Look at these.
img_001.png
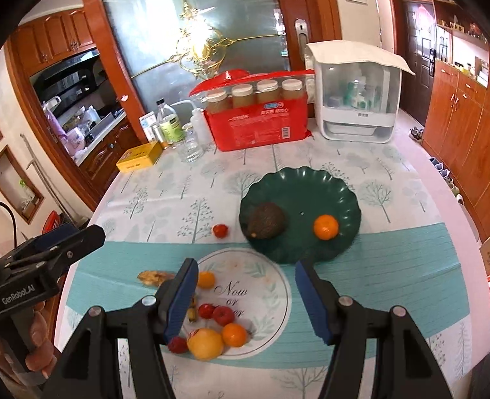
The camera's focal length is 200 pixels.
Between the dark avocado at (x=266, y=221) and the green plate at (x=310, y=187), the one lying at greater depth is the green plate.
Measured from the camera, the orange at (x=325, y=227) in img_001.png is thirty-two centimetres away.
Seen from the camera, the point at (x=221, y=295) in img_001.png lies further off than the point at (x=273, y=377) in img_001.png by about eleven centimetres.
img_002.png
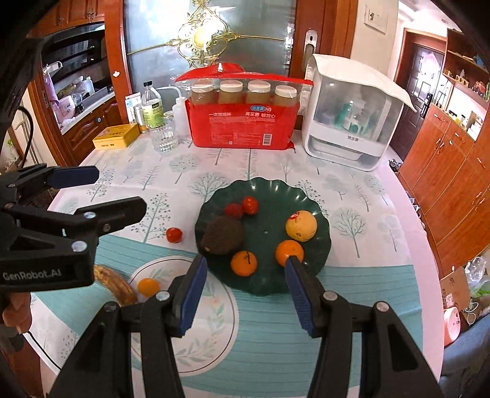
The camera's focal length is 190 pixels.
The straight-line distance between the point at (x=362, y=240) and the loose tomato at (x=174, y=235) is thirty-seven centimetres.
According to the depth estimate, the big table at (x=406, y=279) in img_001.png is twenty-four centimetres from the camera.
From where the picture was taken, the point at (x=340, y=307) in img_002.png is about seven centimetres away.
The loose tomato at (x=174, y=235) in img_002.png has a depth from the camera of thirty-one centimetres.
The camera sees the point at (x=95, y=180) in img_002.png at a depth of fourteen centimetres.
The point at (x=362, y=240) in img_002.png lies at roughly thirty-three centimetres from the camera.
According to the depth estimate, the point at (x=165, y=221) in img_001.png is forty-five centimetres from the camera.
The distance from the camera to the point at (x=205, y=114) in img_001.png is fifty-one centimetres.
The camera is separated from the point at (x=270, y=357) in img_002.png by twenty-one centimetres.
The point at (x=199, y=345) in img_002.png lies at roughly twenty-one centimetres from the camera.
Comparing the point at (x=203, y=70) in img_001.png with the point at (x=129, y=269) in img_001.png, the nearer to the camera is the point at (x=129, y=269) in img_001.png.
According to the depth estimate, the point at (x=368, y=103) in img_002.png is thirty-four centimetres from the camera.
